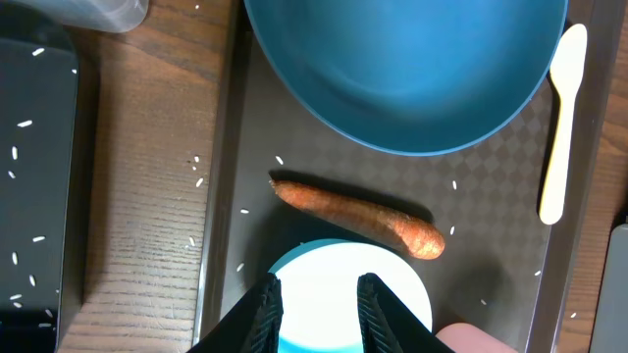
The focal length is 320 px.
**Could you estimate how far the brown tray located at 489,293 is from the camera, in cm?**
26.7 cm.

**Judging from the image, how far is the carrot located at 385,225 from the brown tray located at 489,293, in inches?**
5.1 in.

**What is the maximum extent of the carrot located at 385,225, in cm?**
13.0 cm.

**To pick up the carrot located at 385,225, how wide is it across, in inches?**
0.9 in.

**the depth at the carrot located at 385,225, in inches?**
8.6 in.

